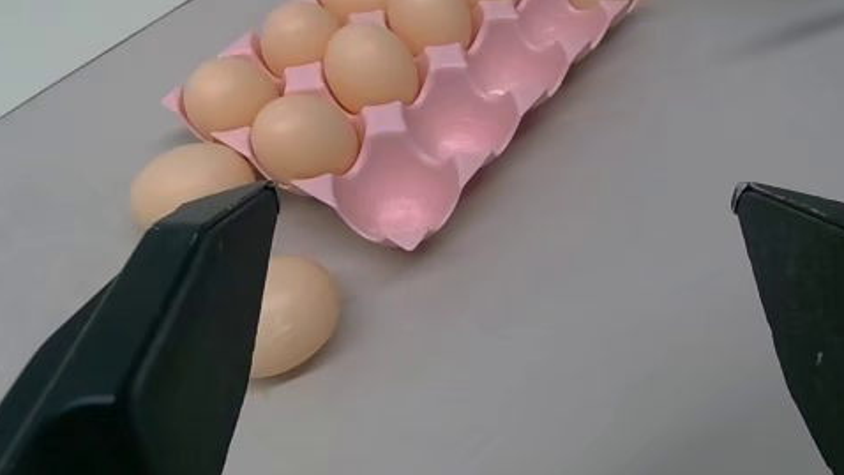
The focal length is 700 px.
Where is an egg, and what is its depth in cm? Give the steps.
Pixel: (191, 172)
Edges: (131, 199), (237, 155)
Apparent size = √((237 − 131)² + (199 − 155)²) = 115 px
Physical size ≈ 4.3 cm
Distance = focal length × physical size / apparent size = 700 × 4.3 / 115 = 26.2 cm
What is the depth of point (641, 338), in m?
0.254
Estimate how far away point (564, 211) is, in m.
0.297
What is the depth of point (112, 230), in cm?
28.6
